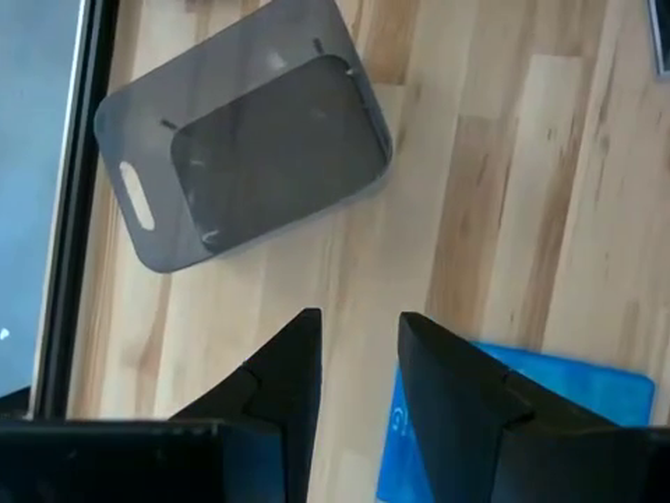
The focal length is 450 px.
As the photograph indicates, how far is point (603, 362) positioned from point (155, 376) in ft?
1.218

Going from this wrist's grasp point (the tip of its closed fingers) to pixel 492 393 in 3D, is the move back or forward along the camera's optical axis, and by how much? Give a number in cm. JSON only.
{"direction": "back", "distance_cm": 4.2}

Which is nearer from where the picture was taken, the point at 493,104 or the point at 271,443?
the point at 271,443

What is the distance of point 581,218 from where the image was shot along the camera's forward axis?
33.2cm

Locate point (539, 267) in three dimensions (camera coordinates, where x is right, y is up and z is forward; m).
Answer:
(0.152, -0.012, 0.338)

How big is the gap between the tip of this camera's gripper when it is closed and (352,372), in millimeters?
272

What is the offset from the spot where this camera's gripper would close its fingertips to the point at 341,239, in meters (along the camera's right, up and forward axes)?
(-0.003, 0.030, 0.264)

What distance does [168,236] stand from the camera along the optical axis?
0.355 m

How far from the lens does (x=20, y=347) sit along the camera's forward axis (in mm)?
1501

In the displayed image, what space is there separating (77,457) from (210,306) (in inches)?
14.93

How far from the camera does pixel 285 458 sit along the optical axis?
59 millimetres

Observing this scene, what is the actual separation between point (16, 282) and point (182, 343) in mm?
1455

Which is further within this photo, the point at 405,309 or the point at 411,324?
the point at 405,309

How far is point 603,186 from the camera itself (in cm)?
32.8

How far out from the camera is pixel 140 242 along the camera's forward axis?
33.2 centimetres

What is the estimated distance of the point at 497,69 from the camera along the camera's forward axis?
346 millimetres

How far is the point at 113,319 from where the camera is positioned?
0.422m

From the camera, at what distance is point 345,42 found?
1.063 feet

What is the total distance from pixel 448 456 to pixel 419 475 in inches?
12.16

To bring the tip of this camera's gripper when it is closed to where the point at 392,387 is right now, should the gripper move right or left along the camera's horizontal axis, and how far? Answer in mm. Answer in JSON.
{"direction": "right", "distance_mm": 38}

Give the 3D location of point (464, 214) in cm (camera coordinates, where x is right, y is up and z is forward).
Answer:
(9.9, 2.8, 35.1)

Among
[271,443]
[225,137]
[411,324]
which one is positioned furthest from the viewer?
[225,137]

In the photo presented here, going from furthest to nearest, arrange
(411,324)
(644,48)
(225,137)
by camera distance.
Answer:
(225,137)
(644,48)
(411,324)

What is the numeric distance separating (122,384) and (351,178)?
0.287 m

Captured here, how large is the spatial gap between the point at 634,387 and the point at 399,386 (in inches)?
6.46

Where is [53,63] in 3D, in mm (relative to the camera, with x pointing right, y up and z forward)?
(-939, 627, 1485)

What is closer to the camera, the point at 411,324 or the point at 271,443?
the point at 271,443
